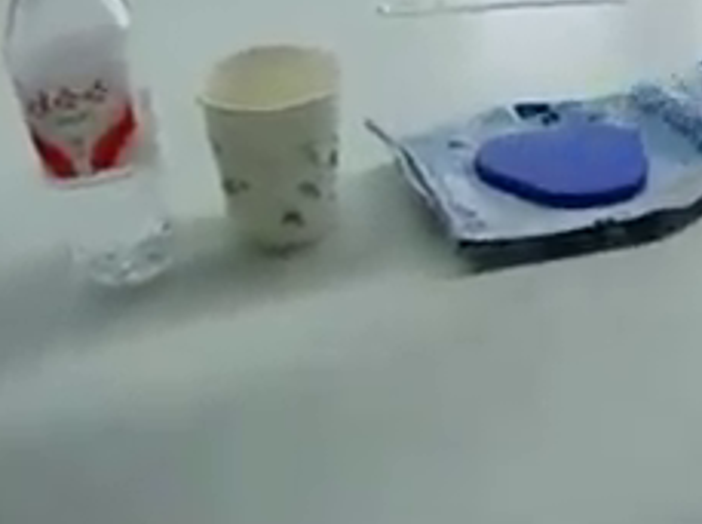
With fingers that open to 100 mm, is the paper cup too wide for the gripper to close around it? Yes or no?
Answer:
No
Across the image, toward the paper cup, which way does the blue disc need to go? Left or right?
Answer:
Left
